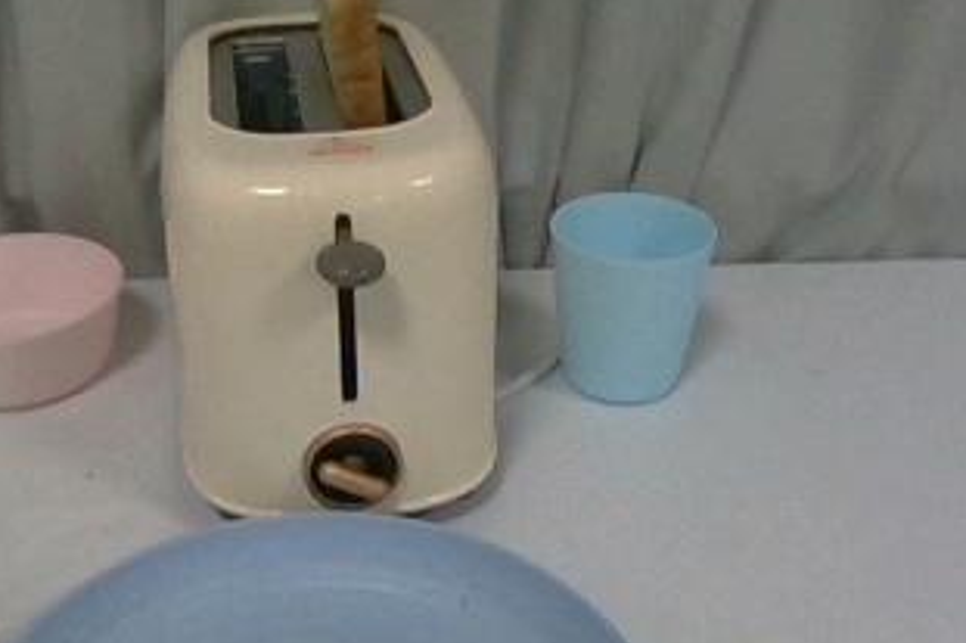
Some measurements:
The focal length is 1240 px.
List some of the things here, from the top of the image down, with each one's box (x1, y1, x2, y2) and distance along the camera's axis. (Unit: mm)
- cream toaster: [162, 16, 497, 516]; 452 mm
- light blue cup: [550, 193, 718, 404]; 550 mm

